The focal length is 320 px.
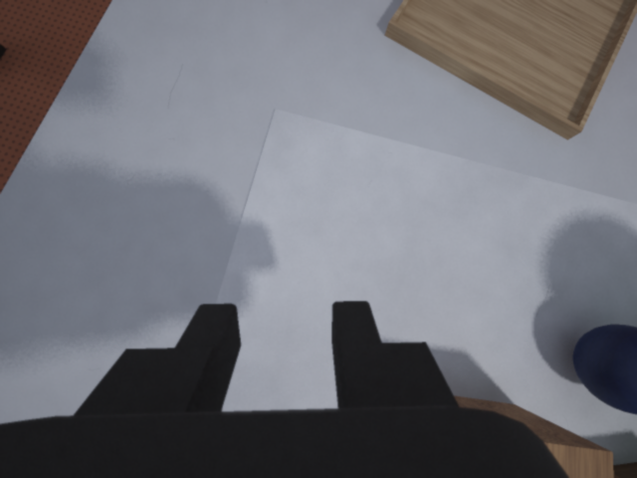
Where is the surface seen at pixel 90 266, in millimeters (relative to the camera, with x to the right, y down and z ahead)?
(-127, 15, 175)

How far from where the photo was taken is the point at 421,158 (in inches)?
7.85

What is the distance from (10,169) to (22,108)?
0.624 ft

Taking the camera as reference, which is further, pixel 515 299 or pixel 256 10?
pixel 256 10

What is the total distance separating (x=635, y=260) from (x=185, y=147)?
0.28m

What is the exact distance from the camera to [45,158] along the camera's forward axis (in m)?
0.18

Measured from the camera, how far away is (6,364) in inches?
6.44

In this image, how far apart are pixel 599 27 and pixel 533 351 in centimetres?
23.2

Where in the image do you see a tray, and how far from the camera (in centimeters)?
(522,50), 21.7 centimeters

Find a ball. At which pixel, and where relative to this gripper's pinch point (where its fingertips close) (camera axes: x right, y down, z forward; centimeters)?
(609, 364), offset (15.1, 3.0, 4.0)

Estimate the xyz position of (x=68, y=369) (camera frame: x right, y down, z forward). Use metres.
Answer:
(-0.131, 0.068, 0.165)

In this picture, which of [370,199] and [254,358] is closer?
[254,358]

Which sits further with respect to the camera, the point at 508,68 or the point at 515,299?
the point at 508,68

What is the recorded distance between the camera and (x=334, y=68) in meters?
0.21

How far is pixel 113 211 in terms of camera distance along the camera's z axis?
0.18m

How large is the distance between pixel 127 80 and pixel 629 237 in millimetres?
329

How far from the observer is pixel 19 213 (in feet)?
0.58

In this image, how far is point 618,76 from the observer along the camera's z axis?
8.74 inches

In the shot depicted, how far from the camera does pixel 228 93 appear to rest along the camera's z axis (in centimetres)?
20.0
